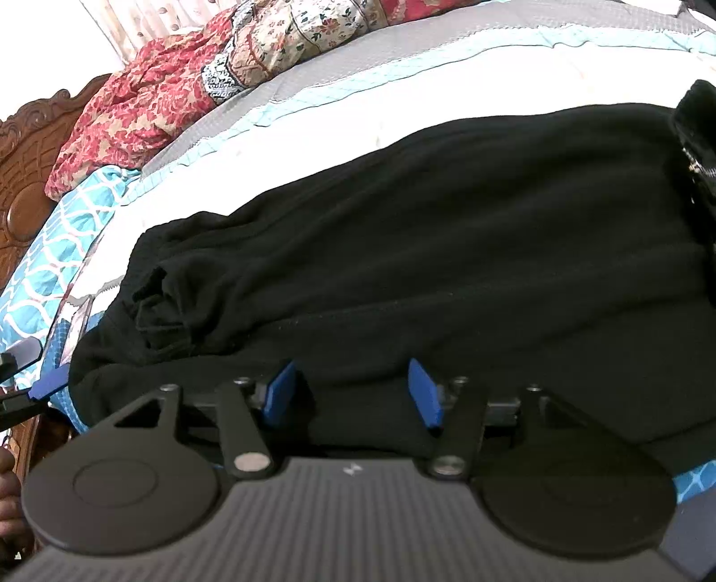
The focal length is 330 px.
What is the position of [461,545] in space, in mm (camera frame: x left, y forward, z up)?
(-16, 37, -38)

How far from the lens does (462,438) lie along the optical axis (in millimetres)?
64

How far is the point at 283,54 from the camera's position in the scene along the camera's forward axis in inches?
19.07

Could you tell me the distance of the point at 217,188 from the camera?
0.348 meters

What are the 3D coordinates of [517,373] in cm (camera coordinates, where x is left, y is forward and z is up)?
(-6.0, 10.9, -3.1)

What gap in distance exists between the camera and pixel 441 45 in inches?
13.62

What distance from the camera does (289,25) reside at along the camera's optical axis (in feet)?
1.444

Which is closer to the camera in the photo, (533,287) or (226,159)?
(533,287)

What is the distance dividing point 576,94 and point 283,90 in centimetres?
41.7

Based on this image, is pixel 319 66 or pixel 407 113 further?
pixel 319 66

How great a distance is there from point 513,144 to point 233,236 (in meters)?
0.176

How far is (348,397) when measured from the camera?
0.126 m

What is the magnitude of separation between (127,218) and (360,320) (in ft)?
1.724

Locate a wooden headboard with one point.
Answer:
(23, 179)

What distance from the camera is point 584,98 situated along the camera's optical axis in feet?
0.647

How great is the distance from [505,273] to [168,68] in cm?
98.5

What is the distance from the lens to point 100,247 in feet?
1.556
